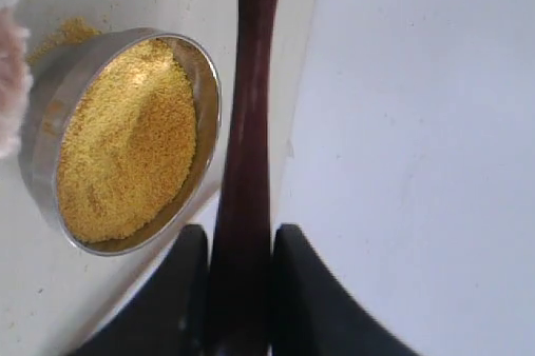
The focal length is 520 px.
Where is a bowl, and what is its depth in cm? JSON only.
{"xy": [72, 67], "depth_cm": 27.8}
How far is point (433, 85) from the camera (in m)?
0.530
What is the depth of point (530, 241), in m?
0.505
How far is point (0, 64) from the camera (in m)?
0.128
